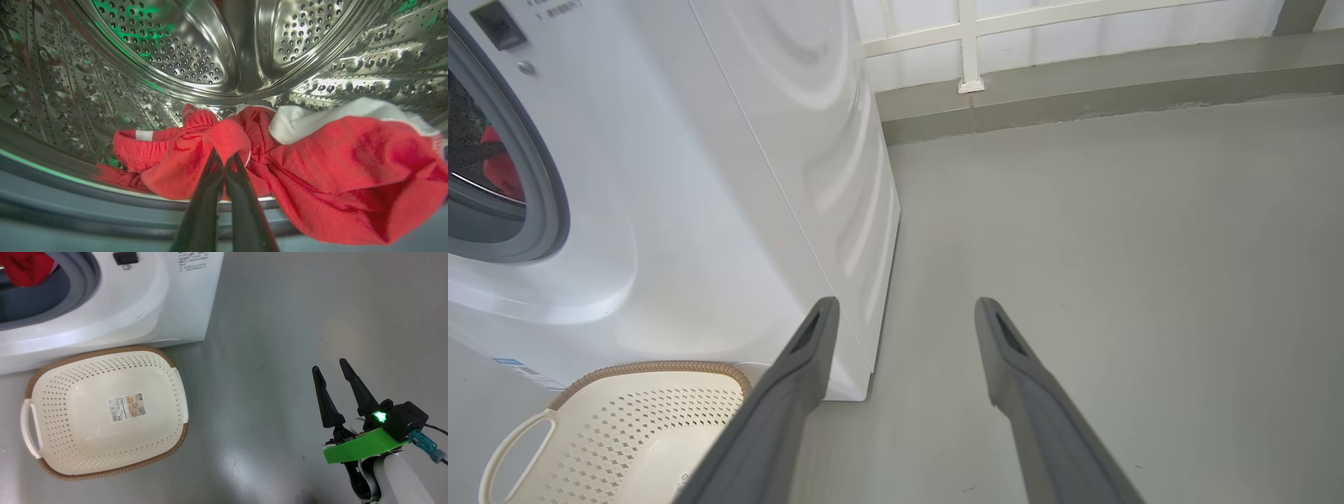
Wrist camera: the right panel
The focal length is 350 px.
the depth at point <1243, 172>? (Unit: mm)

659 millimeters

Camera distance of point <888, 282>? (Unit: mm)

634 millimeters

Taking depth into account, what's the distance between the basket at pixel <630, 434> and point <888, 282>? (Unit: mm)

461 millimeters

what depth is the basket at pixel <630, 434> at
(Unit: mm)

496 millimeters

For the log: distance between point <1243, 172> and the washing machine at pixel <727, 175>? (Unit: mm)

930 millimeters

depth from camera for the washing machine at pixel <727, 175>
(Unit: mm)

223 millimeters

